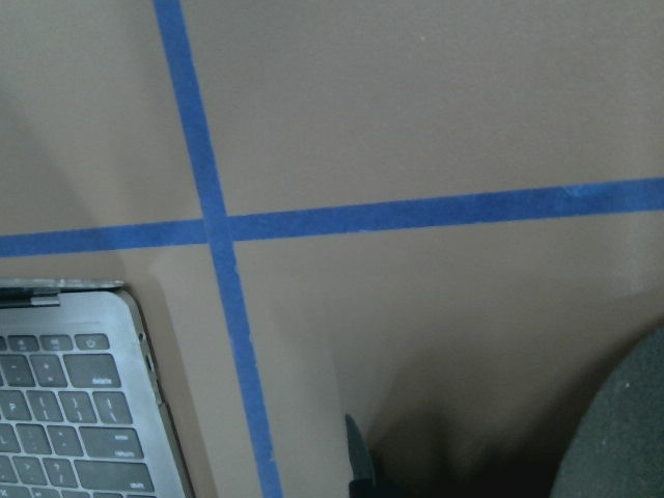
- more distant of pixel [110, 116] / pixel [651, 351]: pixel [110, 116]
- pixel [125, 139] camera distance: 0.180 m
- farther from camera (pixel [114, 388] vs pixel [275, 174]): pixel [114, 388]
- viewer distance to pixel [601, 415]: 0.157 m
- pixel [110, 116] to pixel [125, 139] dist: 0.010 m
